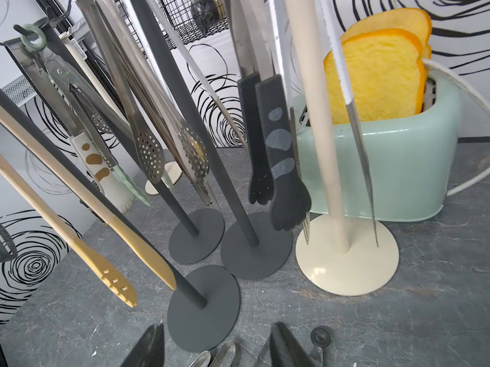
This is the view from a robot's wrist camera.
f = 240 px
<question>Check the distance from my fingertips to the pale green toaster located at (397, 173).</question>
<answer>Estimated at 312 mm.</answer>
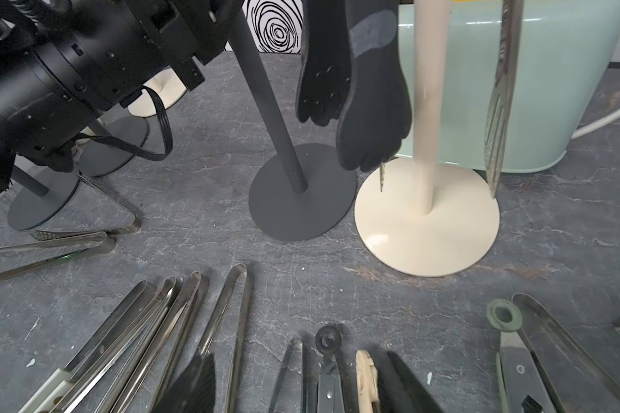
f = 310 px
<question>Check the distance from my fingertips to the pale green toaster located at (556, 60).</question>
<answer>Estimated at 264 mm.</answer>
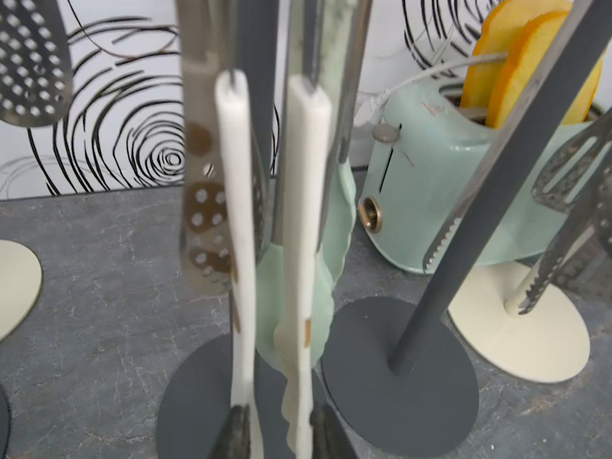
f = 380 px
<question>Check the distance from my fingertips to the pale green toaster located at (438, 195).</question>
<answer>Estimated at 295 mm.</answer>
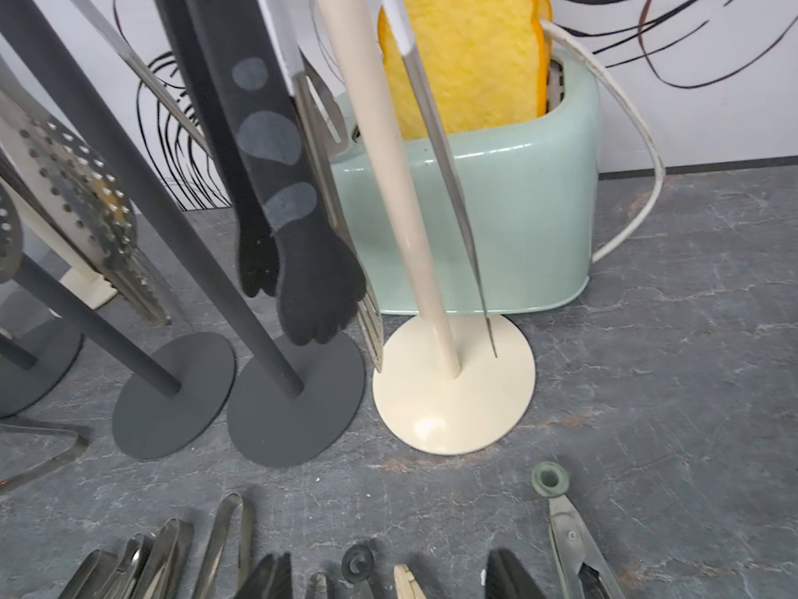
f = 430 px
<question>Check the distance from my fingertips to the pale green toaster located at (516, 212).</question>
<answer>Estimated at 255 mm.</answer>
